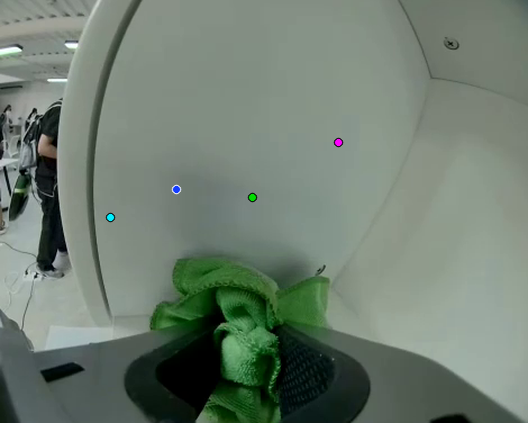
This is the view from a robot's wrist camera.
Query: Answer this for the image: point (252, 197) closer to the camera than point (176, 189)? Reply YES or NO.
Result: NO
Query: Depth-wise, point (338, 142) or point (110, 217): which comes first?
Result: point (110, 217)
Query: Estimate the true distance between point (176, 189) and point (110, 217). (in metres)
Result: approximately 0.039m
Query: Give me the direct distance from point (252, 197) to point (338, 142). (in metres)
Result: approximately 0.079m
